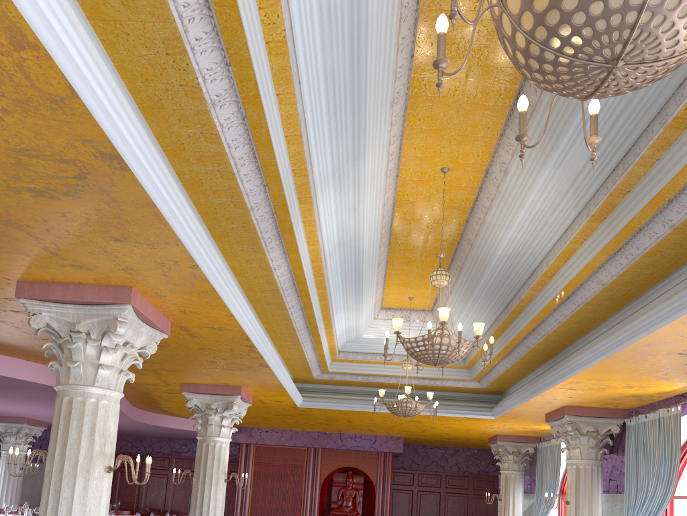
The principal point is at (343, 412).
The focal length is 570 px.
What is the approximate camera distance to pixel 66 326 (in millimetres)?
5238

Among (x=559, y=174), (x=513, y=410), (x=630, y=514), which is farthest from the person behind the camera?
(x=513, y=410)

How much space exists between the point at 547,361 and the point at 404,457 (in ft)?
32.5

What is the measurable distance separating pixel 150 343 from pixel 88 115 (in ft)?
10.9

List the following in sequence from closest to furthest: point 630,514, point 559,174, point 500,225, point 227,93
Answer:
point 227,93, point 559,174, point 500,225, point 630,514

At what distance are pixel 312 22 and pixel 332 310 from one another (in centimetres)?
520

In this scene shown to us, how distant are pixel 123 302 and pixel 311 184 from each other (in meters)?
1.94

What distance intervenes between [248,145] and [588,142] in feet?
8.12

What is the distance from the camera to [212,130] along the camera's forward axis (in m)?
3.67

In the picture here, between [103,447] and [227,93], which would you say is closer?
[227,93]

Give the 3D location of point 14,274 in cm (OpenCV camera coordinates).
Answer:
(-283, -119, 495)

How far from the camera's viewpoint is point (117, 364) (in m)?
5.43

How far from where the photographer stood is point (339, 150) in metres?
4.88

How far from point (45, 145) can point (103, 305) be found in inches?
89.9

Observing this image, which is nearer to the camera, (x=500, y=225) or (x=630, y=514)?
(x=500, y=225)

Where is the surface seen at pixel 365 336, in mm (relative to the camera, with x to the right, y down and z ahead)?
(419, -1422, 10703)

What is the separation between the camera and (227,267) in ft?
19.6

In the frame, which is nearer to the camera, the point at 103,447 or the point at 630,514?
the point at 103,447

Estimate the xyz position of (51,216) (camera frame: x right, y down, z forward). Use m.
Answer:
(-1.92, -1.29, 3.78)

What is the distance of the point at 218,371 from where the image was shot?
8605 mm

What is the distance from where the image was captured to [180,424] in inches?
597

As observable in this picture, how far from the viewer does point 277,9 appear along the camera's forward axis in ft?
10.1

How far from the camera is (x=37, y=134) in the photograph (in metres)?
2.88
